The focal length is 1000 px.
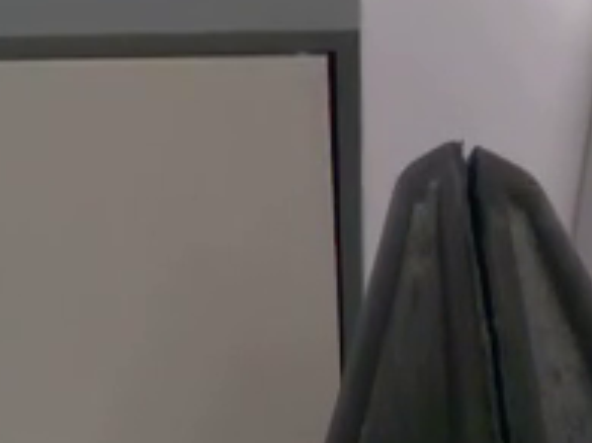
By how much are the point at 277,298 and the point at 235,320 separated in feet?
0.08

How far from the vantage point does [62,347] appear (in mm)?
499

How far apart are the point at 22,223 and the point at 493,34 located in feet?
1.19

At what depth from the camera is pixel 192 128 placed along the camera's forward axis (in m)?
0.41

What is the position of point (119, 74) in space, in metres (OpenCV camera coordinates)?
(-0.067, -0.057, 0.399)

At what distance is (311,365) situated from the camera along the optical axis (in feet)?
1.64

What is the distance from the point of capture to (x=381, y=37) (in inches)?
27.03

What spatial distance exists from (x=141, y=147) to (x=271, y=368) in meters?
0.14

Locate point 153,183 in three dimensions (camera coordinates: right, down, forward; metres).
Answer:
(-0.059, -0.016, 0.430)

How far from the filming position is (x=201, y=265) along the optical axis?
459 millimetres

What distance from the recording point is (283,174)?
1.389ft

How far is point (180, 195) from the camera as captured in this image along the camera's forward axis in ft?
1.43

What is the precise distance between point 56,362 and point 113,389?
3.2 cm

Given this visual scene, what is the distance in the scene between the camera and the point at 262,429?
53.2 centimetres

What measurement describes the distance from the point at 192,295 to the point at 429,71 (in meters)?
0.30

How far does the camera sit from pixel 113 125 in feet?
1.36

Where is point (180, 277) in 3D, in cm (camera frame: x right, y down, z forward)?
(-5.2, 2.5, 46.4)
